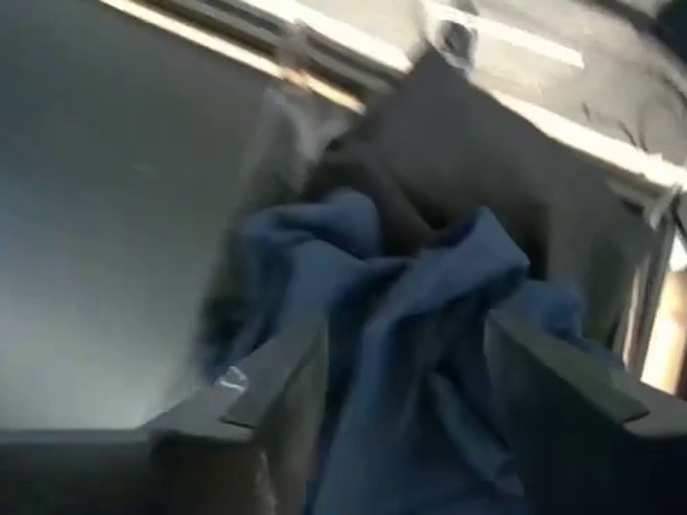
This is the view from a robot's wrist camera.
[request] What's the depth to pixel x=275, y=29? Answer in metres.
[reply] 0.28
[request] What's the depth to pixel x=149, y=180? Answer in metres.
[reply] 0.27
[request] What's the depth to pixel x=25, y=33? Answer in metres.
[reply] 0.28
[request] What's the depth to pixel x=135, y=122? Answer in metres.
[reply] 0.27
